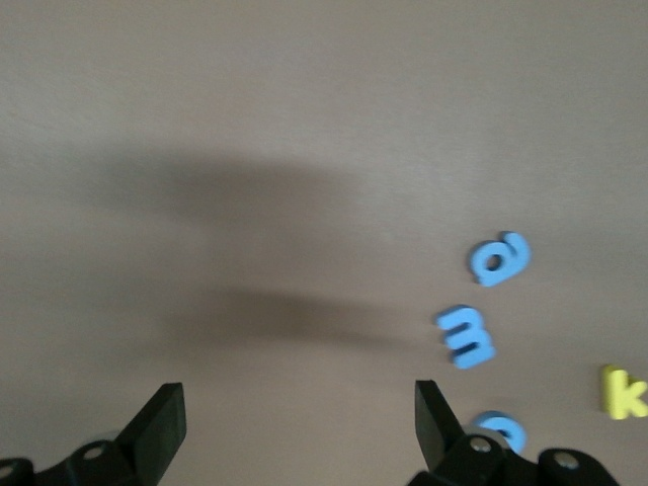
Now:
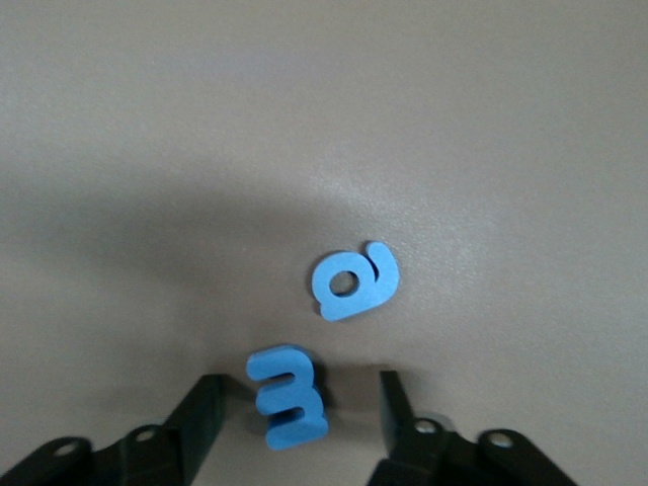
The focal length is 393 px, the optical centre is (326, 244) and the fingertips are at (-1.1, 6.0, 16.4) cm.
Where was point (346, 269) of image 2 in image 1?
[495, 253]
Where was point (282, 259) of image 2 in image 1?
[445, 248]
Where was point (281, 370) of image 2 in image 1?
[460, 321]
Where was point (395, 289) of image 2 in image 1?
[529, 262]
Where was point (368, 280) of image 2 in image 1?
[510, 258]
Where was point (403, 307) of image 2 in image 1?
[533, 271]
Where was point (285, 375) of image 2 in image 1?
[464, 324]
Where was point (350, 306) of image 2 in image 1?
[500, 276]
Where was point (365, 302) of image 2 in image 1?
[509, 272]
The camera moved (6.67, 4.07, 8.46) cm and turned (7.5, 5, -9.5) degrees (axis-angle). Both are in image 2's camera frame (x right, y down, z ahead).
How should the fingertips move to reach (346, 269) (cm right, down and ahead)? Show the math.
Match in image 1: (495, 253)
Lens distortion: small
With the camera's turn undone = (495, 253) rotated by (-7.5, -5, 9.5) degrees = (450, 328)
Parallax in x = 450 - 346 = 104 px
Pixels from centre = 450 - 326 = 124 px
Depth = (focal length * move right - pixels from centre * move ahead) / parallax = (393 * 6.67 - 124 * 8.46) / 104 = (2621.31 - 1049.04) / 104 = 1572.27 / 104 = 15.1 cm
Right of the camera = (x - centre x) * depth / focal length = (346 - 326) * 15.1 / 393 = 0.8 cm
Down from the camera = (y - centre y) * depth / focal length = (269 - 244) * 15.1 / 393 = 1.0 cm
Offset = (right, down, depth) - fingertips = (0.8, 1.0, 15.1) - (-1.1, 6.0, 16.4) = (1.9, -5.0, -1.3) cm
Between the fingers? no
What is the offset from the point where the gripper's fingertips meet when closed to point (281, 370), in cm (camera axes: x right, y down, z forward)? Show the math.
Match in image 1: (460, 321)
Lens distortion: small
With the camera's turn undone = (460, 321) rotated by (-7.5, -5, 9.5) degrees = (408, 392)
Parallax in x = 408 - 281 = 127 px
Pixels from centre = 408 - 326 = 82 px
Depth = (focal length * move right - pixels from centre * move ahead) / parallax = (393 * 6.67 - 82 * 8.46) / 127 = (2621.31 - 693.72) / 127 = 1927.59 / 127 = 15.2 cm
Right of the camera = (x - centre x) * depth / focal length = (281 - 326) * 15.2 / 393 = -1.7 cm
Down from the camera = (y - centre y) * depth / focal length = (370 - 244) * 15.2 / 393 = 4.9 cm
Offset = (right, down, depth) - fingertips = (-1.7, 4.9, 15.2) - (-1.1, 6.0, 16.4) = (-0.6, -1.1, -1.2) cm
Between the fingers? maybe
